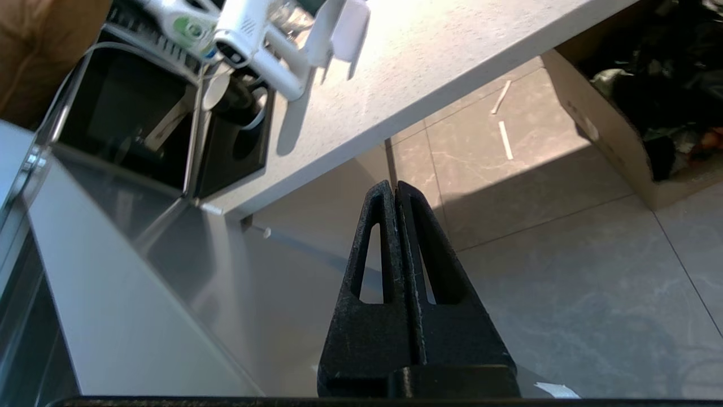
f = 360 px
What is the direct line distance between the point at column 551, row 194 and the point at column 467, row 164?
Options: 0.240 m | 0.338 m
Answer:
0.338 m
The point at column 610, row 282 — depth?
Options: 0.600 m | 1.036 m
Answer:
1.036 m
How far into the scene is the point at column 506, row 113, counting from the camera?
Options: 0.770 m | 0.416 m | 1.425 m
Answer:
1.425 m
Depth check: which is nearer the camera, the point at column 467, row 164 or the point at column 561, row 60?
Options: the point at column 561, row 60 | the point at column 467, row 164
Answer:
the point at column 561, row 60
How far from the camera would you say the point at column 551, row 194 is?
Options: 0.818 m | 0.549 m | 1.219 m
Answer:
1.219 m
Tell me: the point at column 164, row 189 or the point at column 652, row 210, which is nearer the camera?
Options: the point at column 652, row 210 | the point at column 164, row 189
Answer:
the point at column 164, row 189
